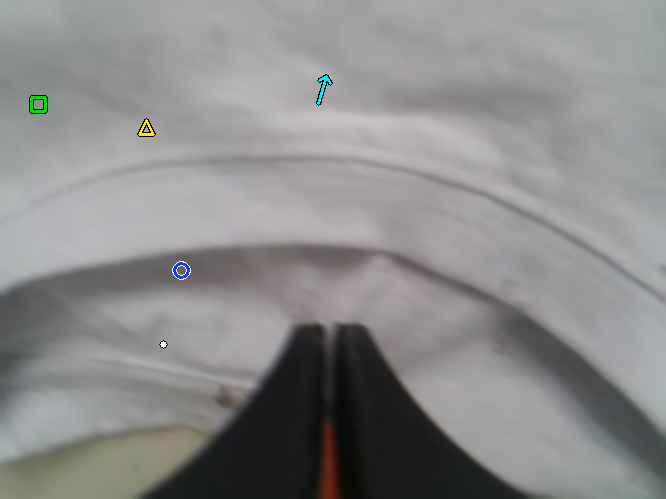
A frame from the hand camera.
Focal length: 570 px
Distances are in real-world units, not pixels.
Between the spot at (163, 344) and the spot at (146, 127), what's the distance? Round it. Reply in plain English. Around 0.05 metres.
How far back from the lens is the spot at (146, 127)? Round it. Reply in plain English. I'd estimate 0.12 metres.
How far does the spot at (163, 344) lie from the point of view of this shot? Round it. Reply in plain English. About 0.14 metres from the camera.
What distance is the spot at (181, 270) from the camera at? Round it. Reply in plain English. The depth is 0.13 metres.
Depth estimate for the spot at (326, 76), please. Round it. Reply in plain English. Looks like 0.12 metres.
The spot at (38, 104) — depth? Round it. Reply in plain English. 0.12 metres or so.
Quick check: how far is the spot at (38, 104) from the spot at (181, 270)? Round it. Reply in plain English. The distance is about 0.05 metres.
